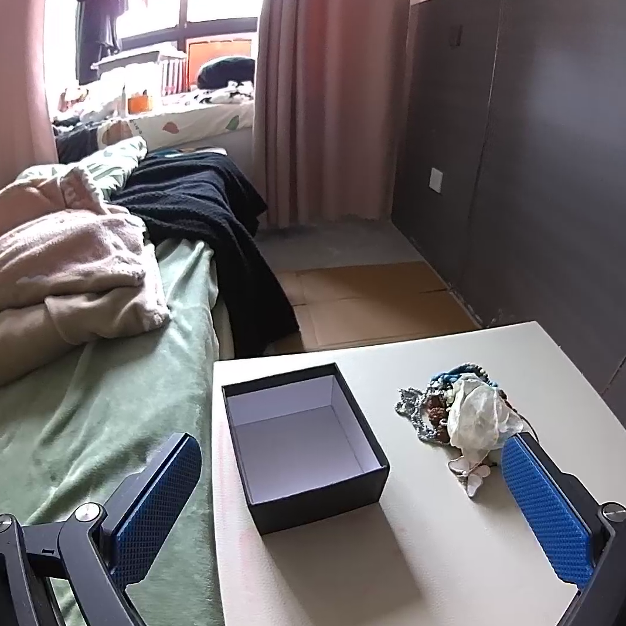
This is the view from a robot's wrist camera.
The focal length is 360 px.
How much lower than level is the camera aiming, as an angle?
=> Approximately 36 degrees
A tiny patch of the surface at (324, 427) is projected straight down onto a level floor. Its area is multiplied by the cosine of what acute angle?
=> Approximately 3 degrees
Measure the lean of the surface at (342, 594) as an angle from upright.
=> Approximately 90 degrees
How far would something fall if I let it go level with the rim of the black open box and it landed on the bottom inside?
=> Approximately 6 cm
